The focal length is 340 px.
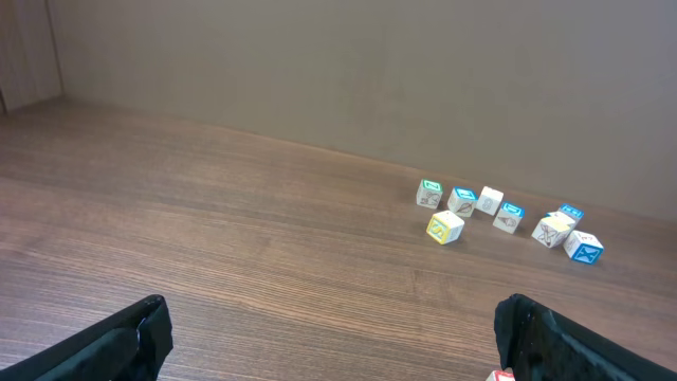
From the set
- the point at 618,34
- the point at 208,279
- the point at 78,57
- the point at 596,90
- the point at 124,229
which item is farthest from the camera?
the point at 78,57

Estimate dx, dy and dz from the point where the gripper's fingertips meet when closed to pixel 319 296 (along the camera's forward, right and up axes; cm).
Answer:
(22.7, -1.8, -6.5)

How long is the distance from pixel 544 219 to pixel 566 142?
0.188 metres

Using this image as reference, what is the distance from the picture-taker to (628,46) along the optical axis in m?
0.507

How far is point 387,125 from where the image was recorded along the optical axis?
1.959ft

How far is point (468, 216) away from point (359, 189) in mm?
166

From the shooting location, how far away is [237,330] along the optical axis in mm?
274

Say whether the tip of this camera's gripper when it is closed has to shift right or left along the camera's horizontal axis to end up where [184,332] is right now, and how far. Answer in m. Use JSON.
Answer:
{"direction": "left", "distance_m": 0.119}

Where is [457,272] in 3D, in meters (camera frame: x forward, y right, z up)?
(0.392, 0.134, -0.093)

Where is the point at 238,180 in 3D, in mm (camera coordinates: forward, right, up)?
(474, -141, 15)

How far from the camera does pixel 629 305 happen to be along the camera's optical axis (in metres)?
0.402

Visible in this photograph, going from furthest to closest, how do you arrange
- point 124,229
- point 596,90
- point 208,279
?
point 596,90
point 124,229
point 208,279

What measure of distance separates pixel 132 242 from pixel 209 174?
0.159m

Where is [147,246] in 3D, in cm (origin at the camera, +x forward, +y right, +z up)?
(33.5, -18.9, -5.4)

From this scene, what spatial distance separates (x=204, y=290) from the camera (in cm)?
30.2

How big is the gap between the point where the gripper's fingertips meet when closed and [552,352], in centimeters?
5.2

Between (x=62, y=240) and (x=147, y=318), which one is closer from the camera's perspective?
(x=147, y=318)

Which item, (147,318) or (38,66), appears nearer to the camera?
(147,318)

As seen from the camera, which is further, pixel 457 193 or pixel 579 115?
pixel 579 115

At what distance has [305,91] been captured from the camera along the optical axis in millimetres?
580

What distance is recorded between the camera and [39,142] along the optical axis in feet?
1.503

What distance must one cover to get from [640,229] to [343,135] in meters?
0.542

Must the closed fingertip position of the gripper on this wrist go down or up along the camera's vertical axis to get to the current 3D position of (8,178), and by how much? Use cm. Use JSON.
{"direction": "up", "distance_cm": 4.9}

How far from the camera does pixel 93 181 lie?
1.337 ft

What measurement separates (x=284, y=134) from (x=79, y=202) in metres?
0.330

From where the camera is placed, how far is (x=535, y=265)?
17.14 inches

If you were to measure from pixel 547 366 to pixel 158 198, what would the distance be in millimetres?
420
